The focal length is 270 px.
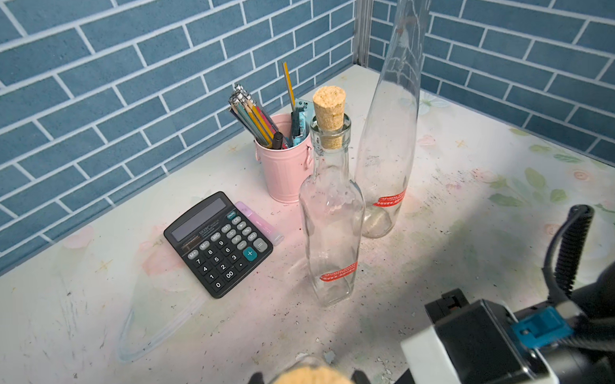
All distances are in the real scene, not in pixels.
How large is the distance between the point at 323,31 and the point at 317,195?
62.1 centimetres

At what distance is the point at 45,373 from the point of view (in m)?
0.338

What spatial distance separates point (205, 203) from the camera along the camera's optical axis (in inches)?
17.91

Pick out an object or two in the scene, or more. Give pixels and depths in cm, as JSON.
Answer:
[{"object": "short corked bottle", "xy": [331, 224], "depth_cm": 24.6}, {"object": "pink pencil cup", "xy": [286, 171], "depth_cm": 45.0}, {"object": "tall bottle", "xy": [387, 134], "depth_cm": 31.4}, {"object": "calculator", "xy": [219, 244], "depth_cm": 42.2}]

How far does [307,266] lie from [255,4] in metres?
0.498

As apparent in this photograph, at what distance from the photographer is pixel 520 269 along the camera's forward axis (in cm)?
38.2

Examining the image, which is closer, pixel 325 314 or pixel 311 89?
pixel 325 314

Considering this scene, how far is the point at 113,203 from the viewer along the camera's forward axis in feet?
1.807

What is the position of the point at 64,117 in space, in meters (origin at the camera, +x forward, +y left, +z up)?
(0.441, 0.389, 0.110)

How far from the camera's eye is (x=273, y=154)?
1.410ft

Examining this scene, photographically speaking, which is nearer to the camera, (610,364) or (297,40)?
(610,364)

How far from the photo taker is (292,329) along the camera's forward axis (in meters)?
0.350

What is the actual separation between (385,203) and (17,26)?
533 mm

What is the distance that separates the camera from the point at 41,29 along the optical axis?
38.7 cm

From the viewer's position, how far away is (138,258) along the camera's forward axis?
445 mm

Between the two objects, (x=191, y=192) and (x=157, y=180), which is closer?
(x=191, y=192)

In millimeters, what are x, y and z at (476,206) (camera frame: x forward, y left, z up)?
(463, -294, -26)

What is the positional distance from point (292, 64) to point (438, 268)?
0.565 m
